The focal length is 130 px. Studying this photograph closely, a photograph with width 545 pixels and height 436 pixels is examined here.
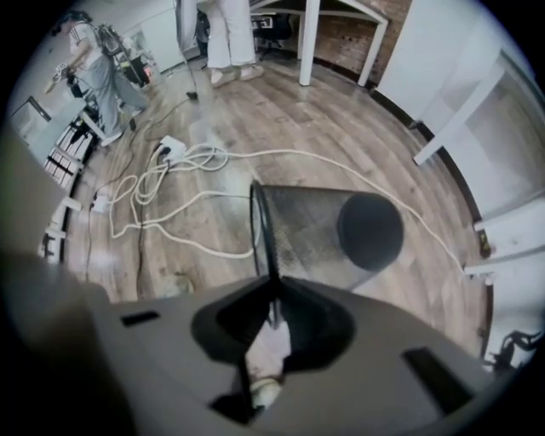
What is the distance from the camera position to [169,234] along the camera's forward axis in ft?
1.194

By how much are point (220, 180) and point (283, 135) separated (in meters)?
0.324

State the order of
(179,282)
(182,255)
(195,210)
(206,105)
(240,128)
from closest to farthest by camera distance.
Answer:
(179,282), (182,255), (195,210), (240,128), (206,105)

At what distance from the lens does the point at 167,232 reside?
366mm

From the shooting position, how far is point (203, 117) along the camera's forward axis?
58.0 cm

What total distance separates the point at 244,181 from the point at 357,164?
448 mm

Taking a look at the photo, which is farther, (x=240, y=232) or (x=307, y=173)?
(x=307, y=173)

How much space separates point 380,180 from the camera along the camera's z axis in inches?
16.85

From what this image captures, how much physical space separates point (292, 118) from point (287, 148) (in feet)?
0.746

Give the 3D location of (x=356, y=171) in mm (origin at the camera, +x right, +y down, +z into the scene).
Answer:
(315, -171, 439)

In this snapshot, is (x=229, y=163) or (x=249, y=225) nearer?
(x=249, y=225)

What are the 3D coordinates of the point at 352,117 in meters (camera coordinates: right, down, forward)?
(0.443, -0.571, 0.570)

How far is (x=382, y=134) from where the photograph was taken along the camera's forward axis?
0.533 meters

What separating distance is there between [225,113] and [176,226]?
2.106 feet

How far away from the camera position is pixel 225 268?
0.334 meters

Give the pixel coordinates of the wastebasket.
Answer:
(315, 229)

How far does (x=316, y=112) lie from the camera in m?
0.567

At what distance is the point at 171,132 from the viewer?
0.555 m
